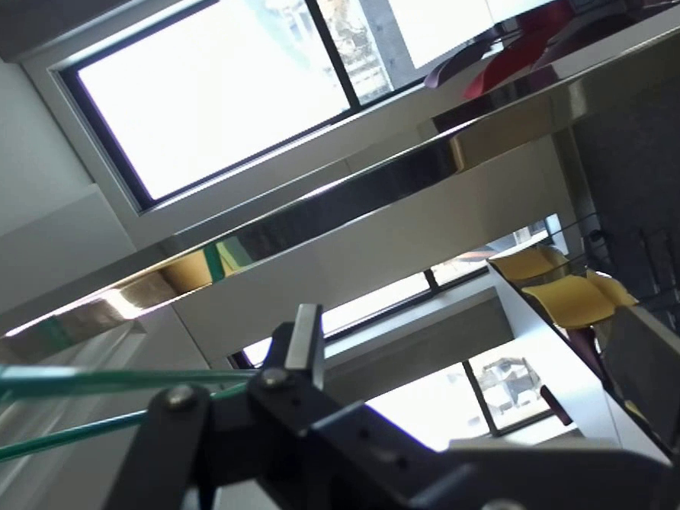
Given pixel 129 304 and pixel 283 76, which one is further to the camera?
pixel 283 76

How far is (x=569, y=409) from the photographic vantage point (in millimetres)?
2804

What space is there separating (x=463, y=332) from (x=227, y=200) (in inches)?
75.46

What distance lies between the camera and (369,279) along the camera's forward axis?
3.76 meters

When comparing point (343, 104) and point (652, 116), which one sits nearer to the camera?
point (652, 116)

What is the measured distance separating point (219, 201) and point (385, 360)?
5.343 ft

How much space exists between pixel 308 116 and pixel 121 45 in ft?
4.16

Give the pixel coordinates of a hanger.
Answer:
(33,384)

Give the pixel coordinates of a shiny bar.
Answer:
[354, 207]

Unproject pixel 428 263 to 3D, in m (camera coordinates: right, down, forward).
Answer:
(0.637, 0.060, 3.740)

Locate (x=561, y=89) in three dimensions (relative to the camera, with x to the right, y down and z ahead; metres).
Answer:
(0.107, -0.080, 0.249)

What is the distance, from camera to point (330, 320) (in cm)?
406.7

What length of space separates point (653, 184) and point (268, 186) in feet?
7.49

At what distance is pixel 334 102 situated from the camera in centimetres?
360.1

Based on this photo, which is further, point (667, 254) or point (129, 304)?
point (667, 254)

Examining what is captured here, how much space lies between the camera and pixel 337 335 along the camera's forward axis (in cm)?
408.0

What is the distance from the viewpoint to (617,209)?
296.3 cm

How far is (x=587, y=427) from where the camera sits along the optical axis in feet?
8.45

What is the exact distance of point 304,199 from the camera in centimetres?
25.8
